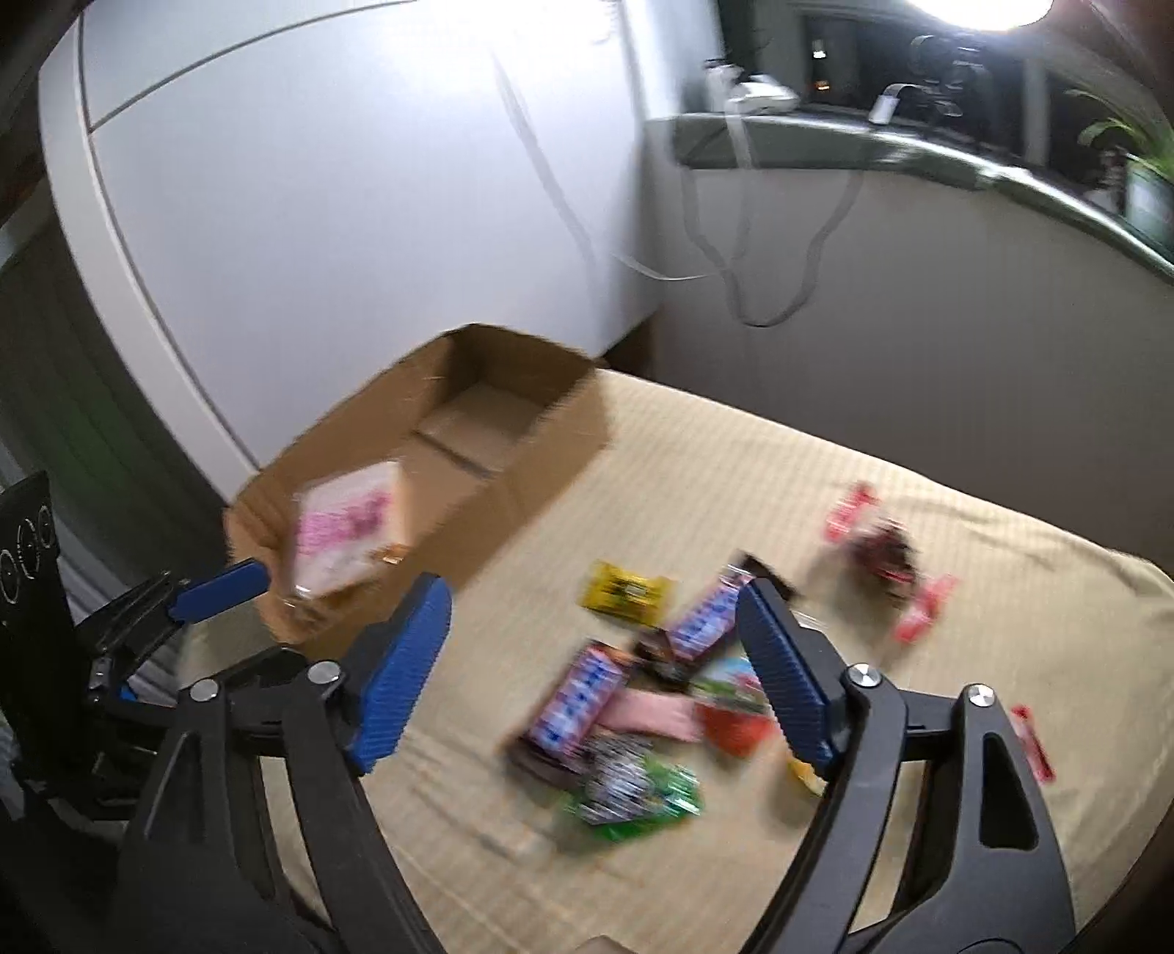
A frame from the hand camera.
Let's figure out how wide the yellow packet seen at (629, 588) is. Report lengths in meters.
Approx. 0.026 m.
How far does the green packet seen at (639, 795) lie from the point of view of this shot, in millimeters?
Approx. 148 mm.
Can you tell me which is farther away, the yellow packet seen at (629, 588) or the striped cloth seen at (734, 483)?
The striped cloth.
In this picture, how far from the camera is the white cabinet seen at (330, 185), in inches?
Approx. 10.9 in.
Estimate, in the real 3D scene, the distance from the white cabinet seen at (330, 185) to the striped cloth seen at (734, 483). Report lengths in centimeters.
Approx. 39.4 cm.
